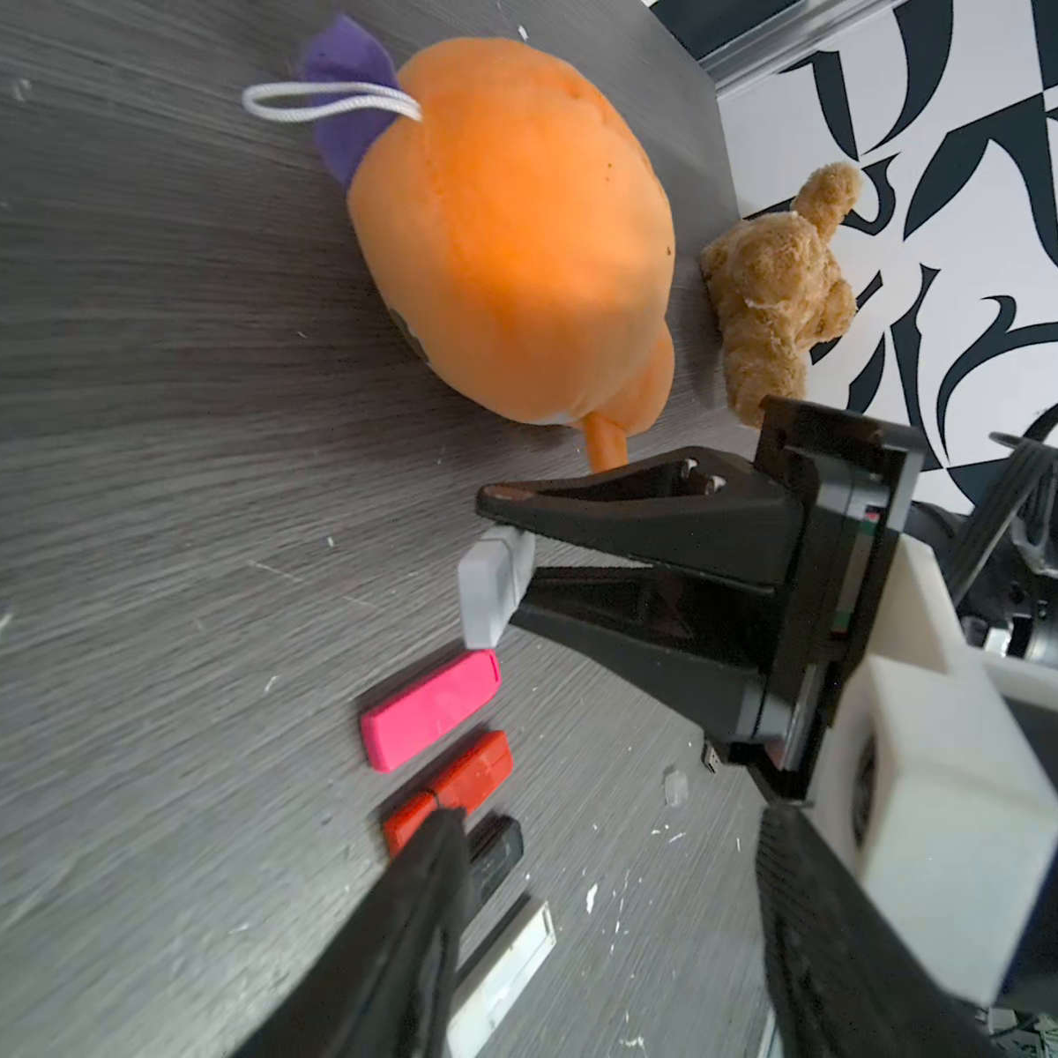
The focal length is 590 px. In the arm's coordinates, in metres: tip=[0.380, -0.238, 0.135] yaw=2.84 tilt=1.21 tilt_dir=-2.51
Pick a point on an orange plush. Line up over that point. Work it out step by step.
Orange plush: pixel (508, 204)
Spot straight below the gripper: (604, 843)
Gap right in the picture: about -0.002 m
Gap up in the picture: about 0.144 m
Picture right, in the arm's axes = (cos(yaw), sin(yaw)) = (cos(2.84), sin(2.84)) = (-0.955, 0.297)
Picture up, in the arm's axes = (-sin(yaw), cos(yaw)) = (-0.297, -0.955)
Move = gap right * picture right + gap up * picture up = -0.002 * (-0.955, 0.297) + 0.144 * (-0.297, -0.955) = (-0.041, -0.138) m
Target = tip + move = (0.380, -0.238) + (-0.041, -0.138) = (0.339, -0.376) m
Distance to move = sqrt((-0.041)^2 + (-0.138)^2) = 0.144 m
Already lined up (within 0.02 m)? 0.144 >= 0.02, so no
